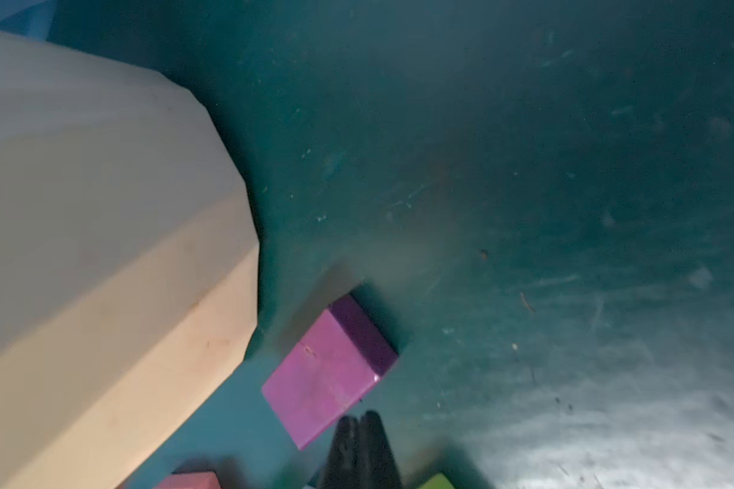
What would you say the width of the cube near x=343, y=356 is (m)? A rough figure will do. About 0.03 m
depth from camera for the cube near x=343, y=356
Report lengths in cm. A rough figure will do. About 14 cm
